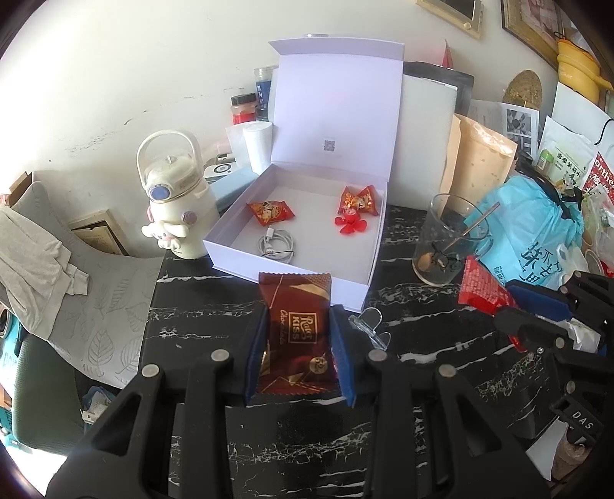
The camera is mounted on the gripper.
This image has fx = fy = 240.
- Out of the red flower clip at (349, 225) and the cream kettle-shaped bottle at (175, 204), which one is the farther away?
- The red flower clip is the more distant one.
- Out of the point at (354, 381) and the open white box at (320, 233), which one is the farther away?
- The open white box at (320, 233) is the more distant one.
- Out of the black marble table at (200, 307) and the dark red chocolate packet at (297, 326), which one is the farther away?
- The black marble table is the more distant one.
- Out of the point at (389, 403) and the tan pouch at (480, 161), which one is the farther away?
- The tan pouch at (480, 161) is the more distant one.
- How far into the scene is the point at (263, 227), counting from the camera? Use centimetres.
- Maybe 38.9 cm.
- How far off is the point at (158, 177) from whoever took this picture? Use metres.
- Estimated at 0.240 m.
